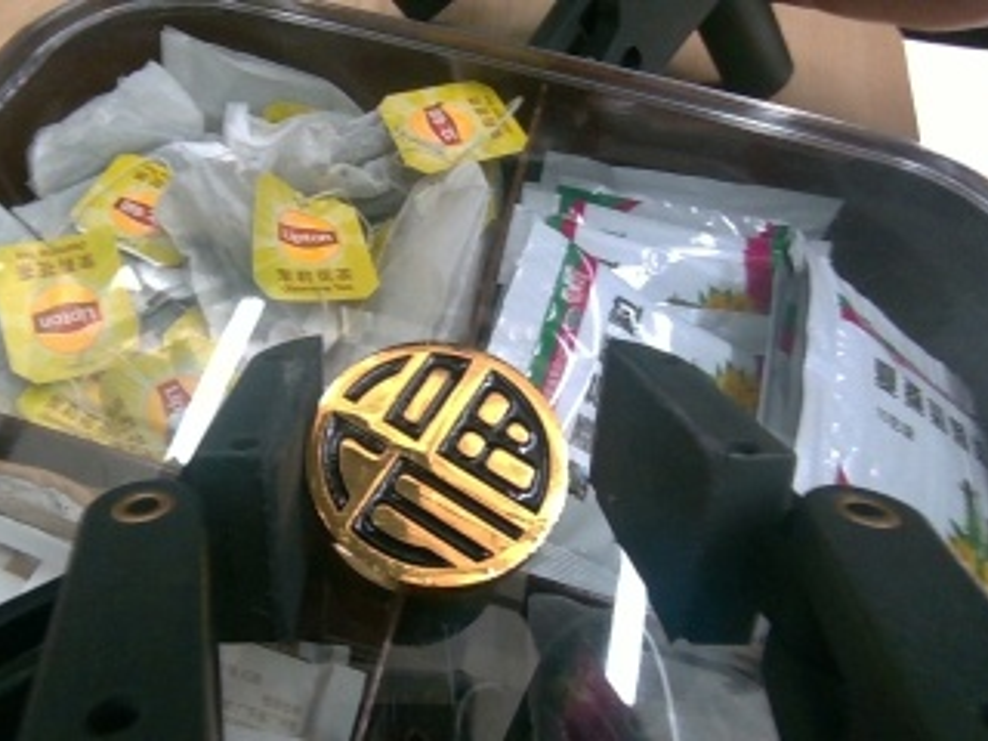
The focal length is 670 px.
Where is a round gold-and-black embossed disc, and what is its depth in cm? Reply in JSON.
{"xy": [436, 452], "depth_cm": 8.7}
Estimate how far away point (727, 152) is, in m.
0.172
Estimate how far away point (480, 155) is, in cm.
16.2
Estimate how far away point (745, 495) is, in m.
0.072
